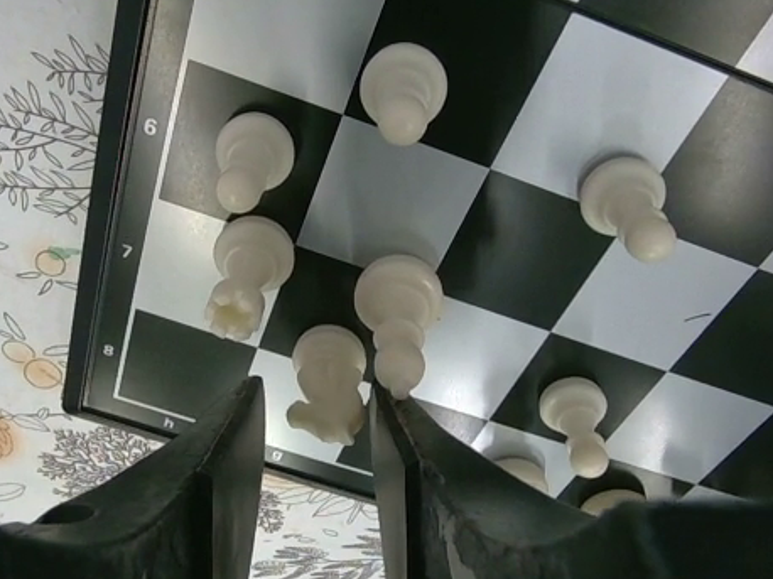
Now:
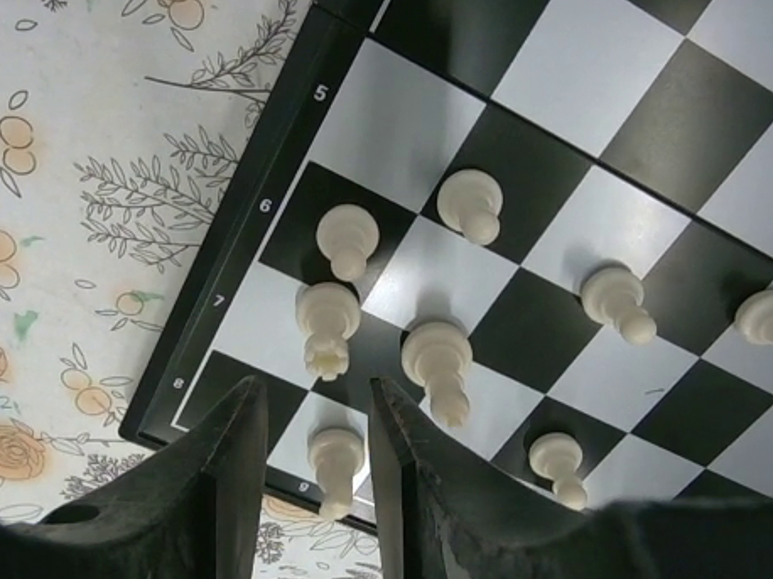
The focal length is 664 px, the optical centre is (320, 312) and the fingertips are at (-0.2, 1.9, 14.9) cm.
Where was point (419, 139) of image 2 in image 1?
[324, 9]
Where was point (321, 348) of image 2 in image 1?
[221, 300]
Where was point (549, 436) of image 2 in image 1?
[561, 382]
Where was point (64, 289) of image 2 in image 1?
out of view
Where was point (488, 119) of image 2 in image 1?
out of view
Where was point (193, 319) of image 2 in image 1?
[102, 276]
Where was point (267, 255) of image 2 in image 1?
[168, 190]
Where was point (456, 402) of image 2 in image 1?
[403, 357]
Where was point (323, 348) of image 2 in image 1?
[224, 300]
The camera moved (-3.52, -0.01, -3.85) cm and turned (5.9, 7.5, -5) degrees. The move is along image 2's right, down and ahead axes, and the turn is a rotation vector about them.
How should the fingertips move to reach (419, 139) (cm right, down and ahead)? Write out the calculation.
In image 1: (324, 9)
Lens distortion: small
With the camera's turn undone = (324, 9) rotated by (-5.9, -7.5, 5) degrees = (261, 85)
Parallax in x = 261 - 419 = -158 px
Pixels from centre = 261 - 320 = -59 px
Depth = (focal length · move right - pixels from centre · move ahead) / parallax = (664 · (-3.52) - (-59) · (-3.85)) / (-158) = (-2337.28 - 227.15) / (-158) = -2564.43 / (-158) = 16.2 cm
Right of the camera = (x - centre x) · depth / focal length = (419 - 320) · 16.2 / 664 = 2.4 cm
Down from the camera = (y - centre y) · depth / focal length = (139 - 312) · 16.2 / 664 = -4.2 cm
Offset = (right, down, depth) - fingertips = (2.4, -4.2, 16.2) - (-0.2, 1.9, 14.9) = (2.6, -6.1, 1.3) cm
Between the fingers? no
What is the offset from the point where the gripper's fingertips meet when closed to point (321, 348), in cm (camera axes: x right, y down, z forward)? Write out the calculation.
In image 1: (221, 300)
Lens distortion: small
With the camera's turn undone = (221, 300) rotated by (-5.9, -7.5, 5) degrees = (128, 356)
Parallax in x = 128 - 321 = -193 px
Pixels from centre = 128 - 320 = -192 px
Depth = (focal length · move right - pixels from centre · move ahead) / parallax = (664 · (-3.52) - (-192) · (-3.85)) / (-193) = (-2337.28 - 739.2) / (-193) = -3076.48 / (-193) = 15.9 cm
Right of the camera = (x - centre x) · depth / focal length = (321 - 320) · 15.9 / 664 = 0.0 cm
Down from the camera = (y - centre y) · depth / focal length = (348 - 312) · 15.9 / 664 = 0.9 cm
Offset = (right, down, depth) - fingertips = (0.0, 0.9, 15.9) - (-0.2, 1.9, 14.9) = (0.2, -1.0, 1.0) cm
Between the fingers? no
